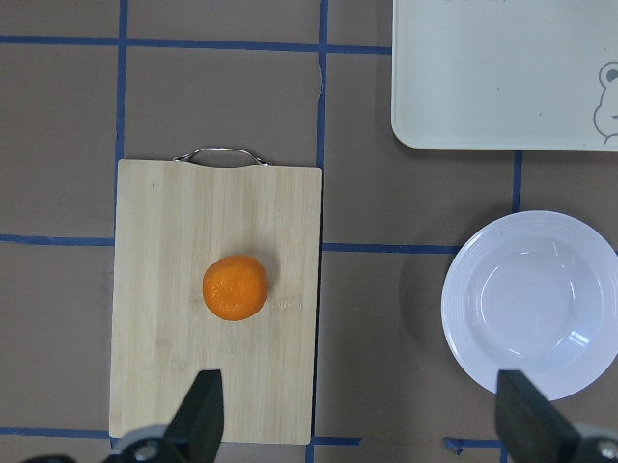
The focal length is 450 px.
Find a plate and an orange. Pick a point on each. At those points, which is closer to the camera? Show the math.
Plate: at (531, 288), depth ≈ 54.4 cm
Orange: at (235, 285), depth ≈ 47.0 cm
Depths: 47.0 < 54.4
Closer to the camera: orange
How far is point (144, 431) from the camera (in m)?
0.519
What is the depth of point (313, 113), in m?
0.541
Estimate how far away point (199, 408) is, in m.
0.122
